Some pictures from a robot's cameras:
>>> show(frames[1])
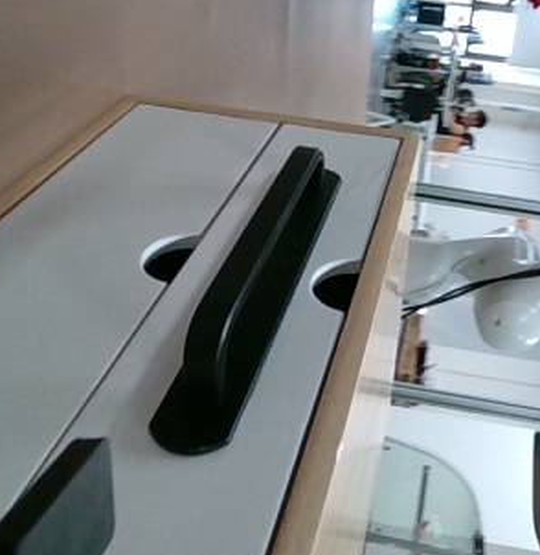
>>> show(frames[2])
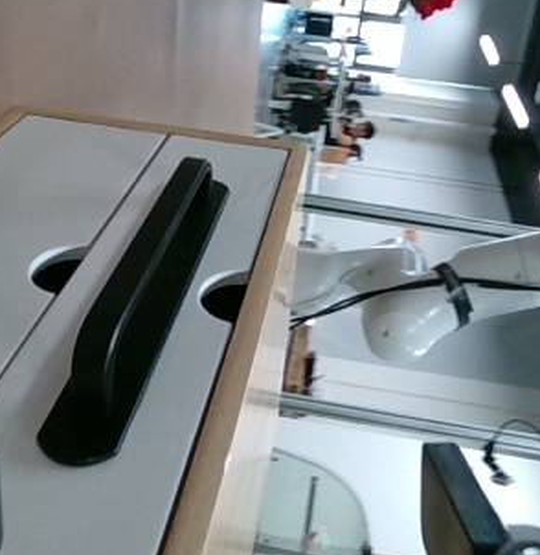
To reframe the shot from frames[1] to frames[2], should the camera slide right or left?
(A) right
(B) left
A
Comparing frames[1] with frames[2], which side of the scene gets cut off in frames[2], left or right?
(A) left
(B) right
A
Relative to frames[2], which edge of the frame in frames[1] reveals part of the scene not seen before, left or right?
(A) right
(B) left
B
